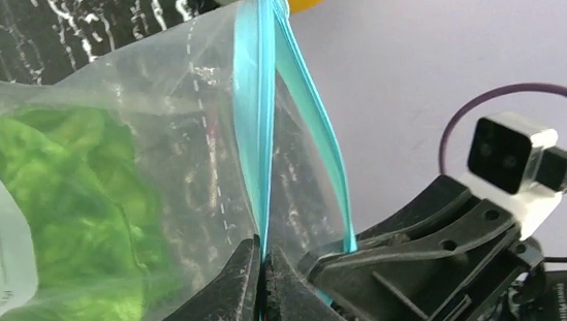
### Estimate how far from the lens point 376,295 is. I need it in m.
~0.232 m

### What is the distance between point 65,57 and point 372,3, measured point to point (m)?
~0.514 m

### How far does point 404,294 lie from the point of view of this shot (m)?
~0.240 m

### Which is closer to where the photo was taken from, point 477,50 or point 65,57?
Point 65,57

### How far is point 100,50 from where the picture was taken (m)?
~0.474 m

### What's the distance from my viewpoint to point 340,25 (m)?
~0.799 m

